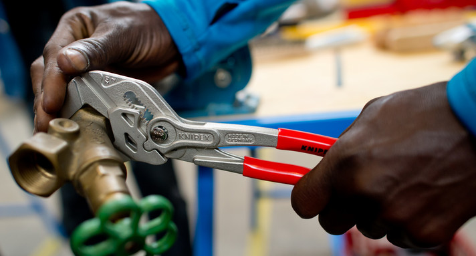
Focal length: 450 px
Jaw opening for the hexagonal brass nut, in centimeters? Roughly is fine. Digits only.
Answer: 4
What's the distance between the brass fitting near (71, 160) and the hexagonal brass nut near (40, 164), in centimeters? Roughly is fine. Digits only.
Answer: 3
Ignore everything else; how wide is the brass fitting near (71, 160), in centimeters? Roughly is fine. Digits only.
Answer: 8
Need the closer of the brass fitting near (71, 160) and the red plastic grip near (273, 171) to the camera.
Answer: brass fitting
